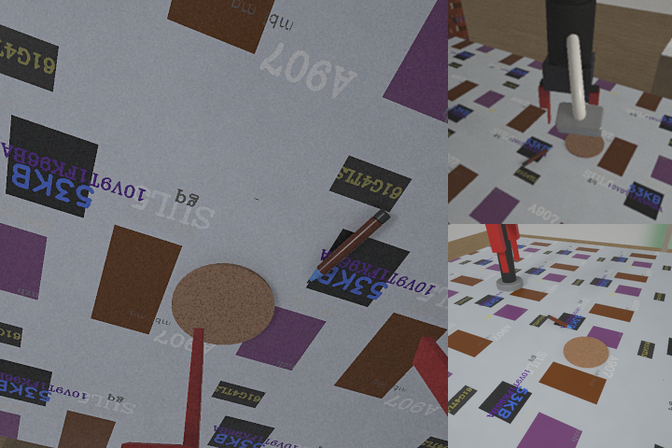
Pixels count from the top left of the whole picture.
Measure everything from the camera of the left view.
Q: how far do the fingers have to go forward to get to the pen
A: 6.7 inches
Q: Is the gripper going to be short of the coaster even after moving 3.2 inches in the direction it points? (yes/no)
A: yes
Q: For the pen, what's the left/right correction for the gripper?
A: 3.2 inches right
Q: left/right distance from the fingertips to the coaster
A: 0.8 inches left
